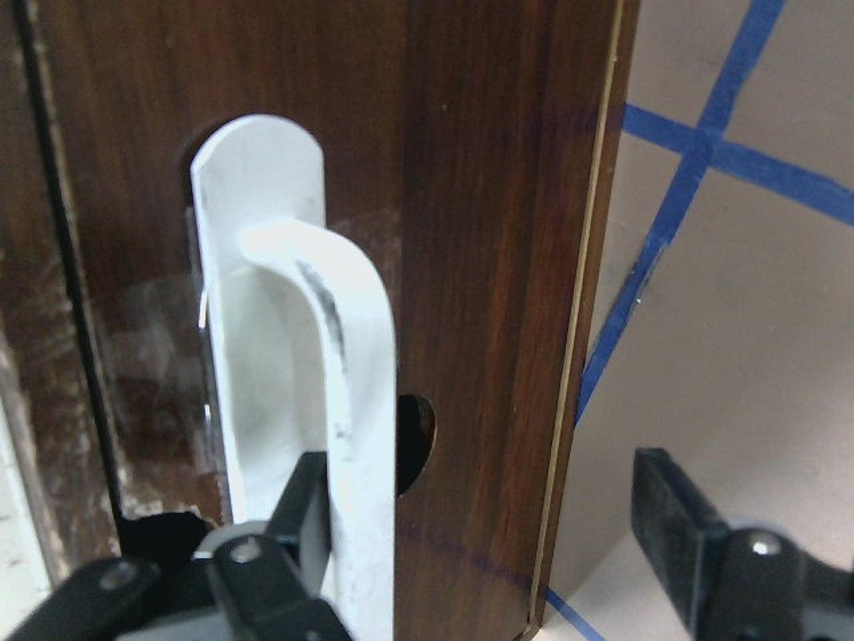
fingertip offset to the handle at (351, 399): 0.027m to the left, then 0.032m up, then 0.037m back
